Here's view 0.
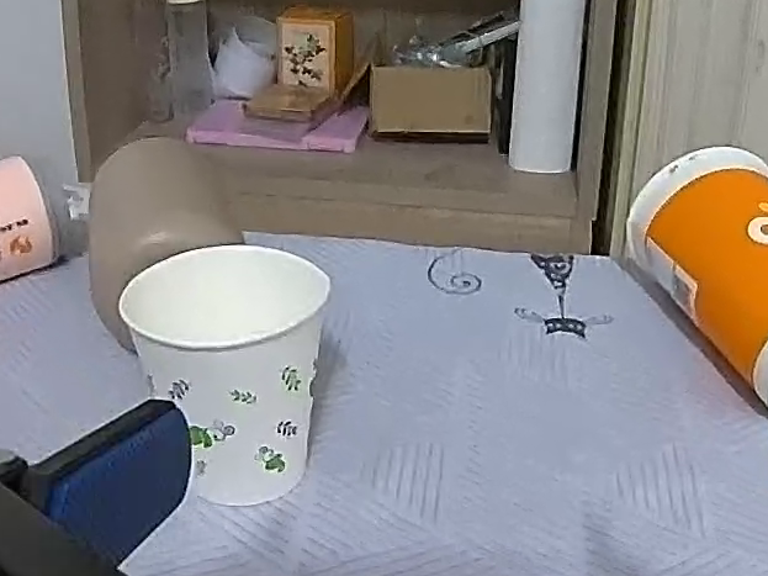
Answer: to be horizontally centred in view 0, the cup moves right.
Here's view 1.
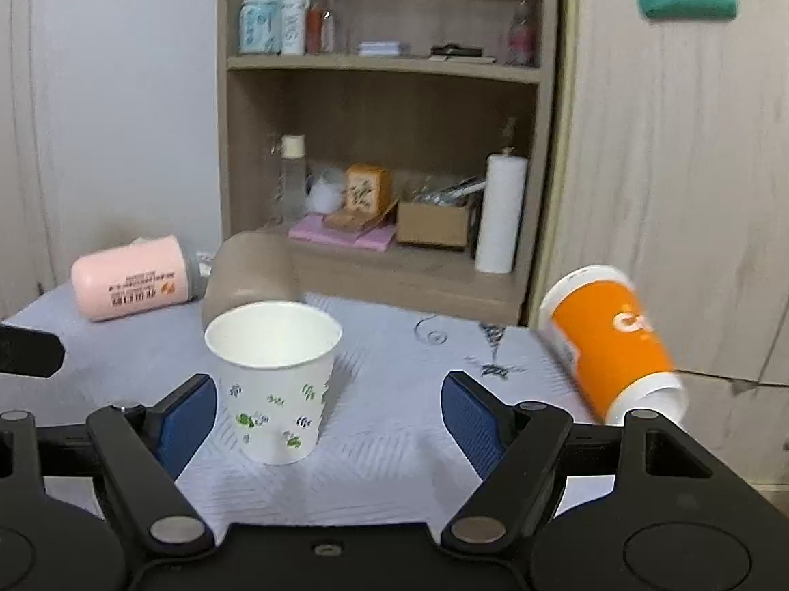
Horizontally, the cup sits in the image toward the left.
